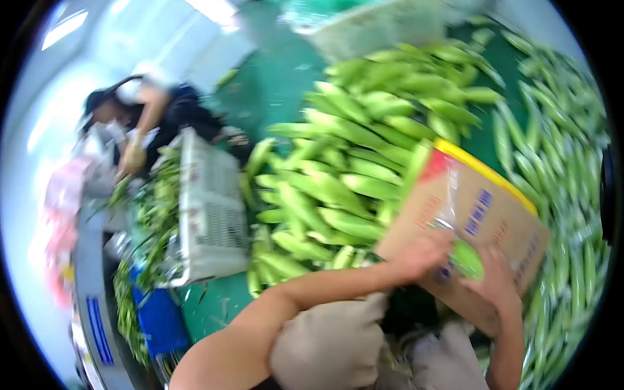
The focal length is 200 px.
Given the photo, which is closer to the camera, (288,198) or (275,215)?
(288,198)

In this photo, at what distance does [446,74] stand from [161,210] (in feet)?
4.241

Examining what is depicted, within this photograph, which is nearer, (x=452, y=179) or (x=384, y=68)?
(x=452, y=179)

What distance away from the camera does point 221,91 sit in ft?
4.803

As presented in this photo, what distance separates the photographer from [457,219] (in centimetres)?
36.6

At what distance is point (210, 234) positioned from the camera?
67.6 cm

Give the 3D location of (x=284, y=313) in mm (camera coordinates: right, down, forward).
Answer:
(-43, 185, 274)

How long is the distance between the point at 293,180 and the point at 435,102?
538mm

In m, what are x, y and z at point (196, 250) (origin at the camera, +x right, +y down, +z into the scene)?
(-0.393, 0.188, 0.587)

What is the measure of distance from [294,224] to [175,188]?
0.505 meters

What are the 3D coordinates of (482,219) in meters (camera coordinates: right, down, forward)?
(0.394, 0.056, 0.340)

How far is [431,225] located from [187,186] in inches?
30.30

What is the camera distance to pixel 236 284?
878 mm

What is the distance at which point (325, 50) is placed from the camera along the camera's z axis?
0.664m

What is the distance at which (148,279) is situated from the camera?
60.0 cm

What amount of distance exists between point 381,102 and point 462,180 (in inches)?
14.08

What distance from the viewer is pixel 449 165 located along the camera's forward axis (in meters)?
0.394

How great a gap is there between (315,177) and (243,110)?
0.889 m

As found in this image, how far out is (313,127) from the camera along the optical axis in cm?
73.6

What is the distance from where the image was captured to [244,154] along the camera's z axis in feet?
3.420
